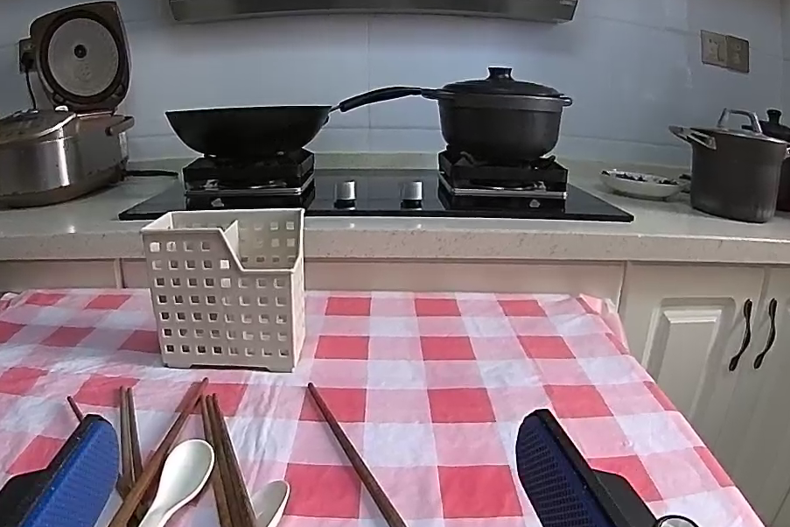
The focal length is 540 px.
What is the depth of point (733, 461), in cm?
79.5
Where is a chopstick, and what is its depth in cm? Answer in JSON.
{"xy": [395, 522], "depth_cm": 32.2}
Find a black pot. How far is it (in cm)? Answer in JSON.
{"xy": [492, 118], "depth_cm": 83.5}
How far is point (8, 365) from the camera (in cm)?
54.1
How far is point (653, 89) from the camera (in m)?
1.116
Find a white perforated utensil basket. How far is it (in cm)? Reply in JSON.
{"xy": [225, 272], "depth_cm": 49.7}
